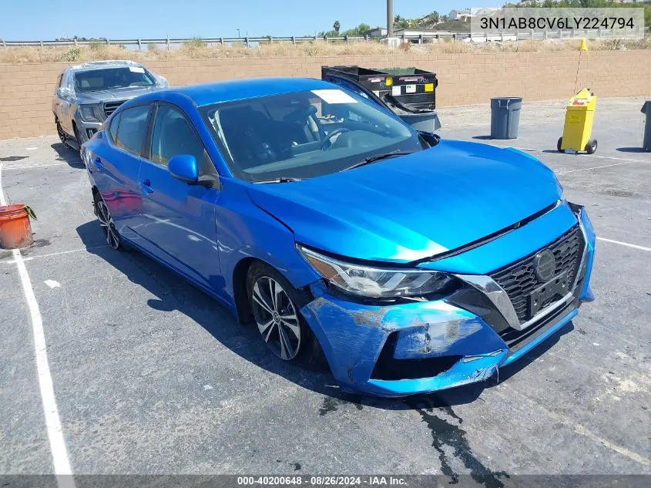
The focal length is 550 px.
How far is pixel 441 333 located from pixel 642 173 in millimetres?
7583

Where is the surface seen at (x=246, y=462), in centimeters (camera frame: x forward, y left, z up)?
(272, 39, -108)

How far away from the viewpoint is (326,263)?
9.30ft

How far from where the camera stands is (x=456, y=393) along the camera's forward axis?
10.4 ft

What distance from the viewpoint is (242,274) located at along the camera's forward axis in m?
3.61

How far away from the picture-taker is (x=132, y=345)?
3.97 m

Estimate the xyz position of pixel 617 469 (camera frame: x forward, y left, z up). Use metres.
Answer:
(2.52, -1.34, -1.03)

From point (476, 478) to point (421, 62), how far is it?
71.2 feet

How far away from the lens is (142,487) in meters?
2.62

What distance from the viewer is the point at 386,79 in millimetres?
12008

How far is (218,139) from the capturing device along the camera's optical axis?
3.77 metres

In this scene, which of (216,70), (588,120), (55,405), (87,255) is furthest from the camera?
(216,70)

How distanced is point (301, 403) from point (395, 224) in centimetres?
118

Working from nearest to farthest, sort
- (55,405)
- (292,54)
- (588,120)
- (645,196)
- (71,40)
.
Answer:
(55,405) < (645,196) < (588,120) < (292,54) < (71,40)

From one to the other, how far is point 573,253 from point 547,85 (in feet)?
80.5

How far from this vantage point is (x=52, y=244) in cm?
648

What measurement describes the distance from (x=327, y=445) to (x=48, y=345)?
7.88ft

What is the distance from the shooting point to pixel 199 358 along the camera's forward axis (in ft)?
12.3

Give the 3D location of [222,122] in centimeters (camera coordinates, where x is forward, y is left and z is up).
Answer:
(390, 73, 86)

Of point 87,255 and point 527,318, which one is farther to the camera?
point 87,255

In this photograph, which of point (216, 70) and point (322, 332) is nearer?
point (322, 332)

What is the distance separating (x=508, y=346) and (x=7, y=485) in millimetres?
2577
